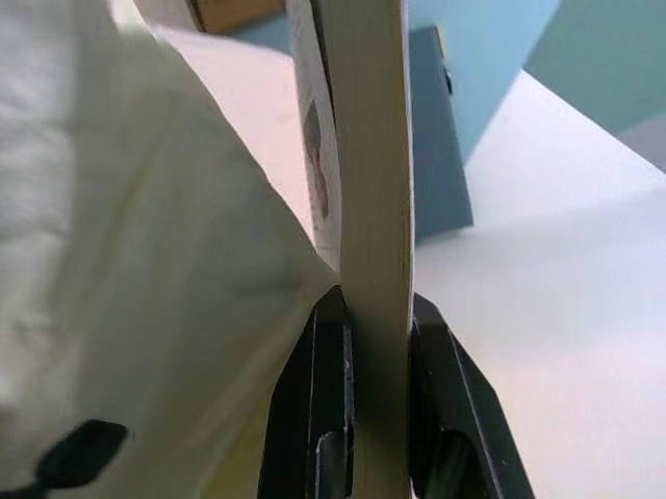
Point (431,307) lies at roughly 9 cm from the camera.
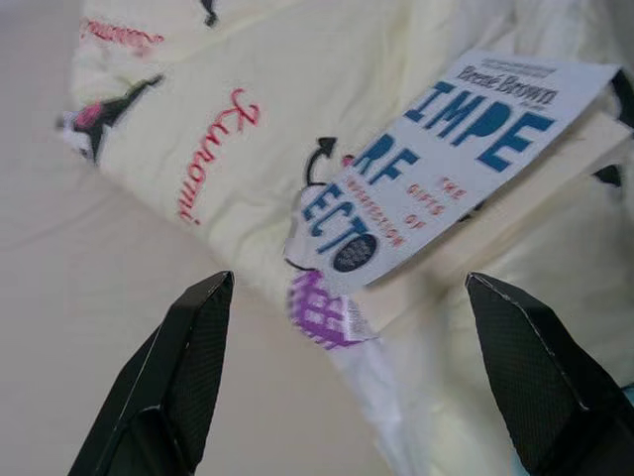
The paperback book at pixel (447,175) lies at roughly 25 cm from the camera.
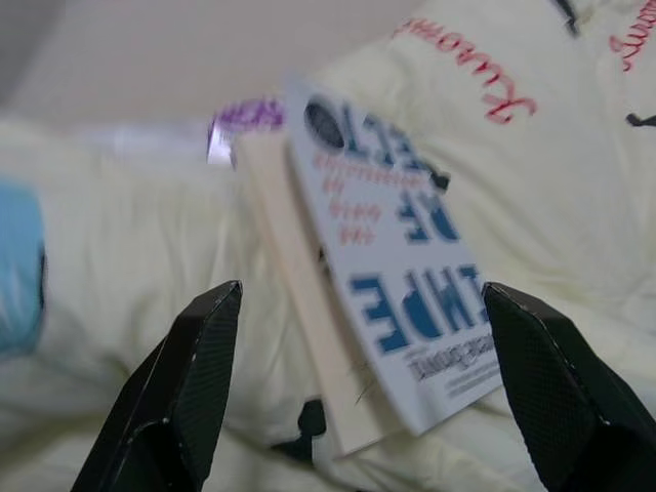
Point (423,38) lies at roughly 37 cm from the camera.
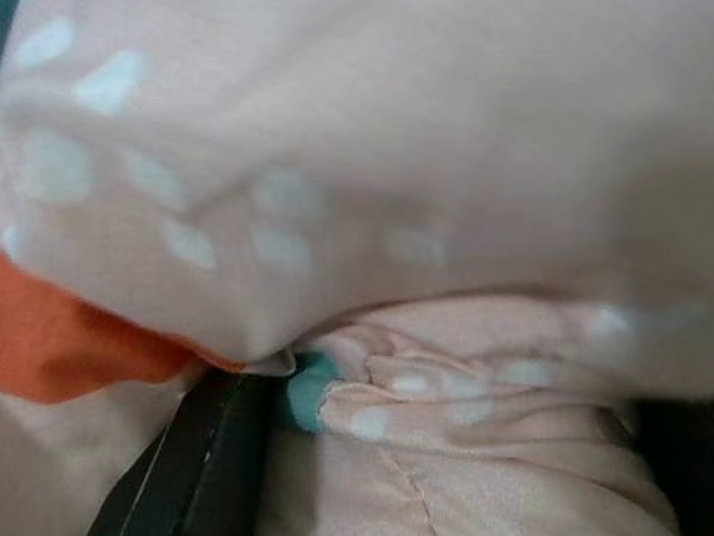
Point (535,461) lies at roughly 7 cm from the camera.
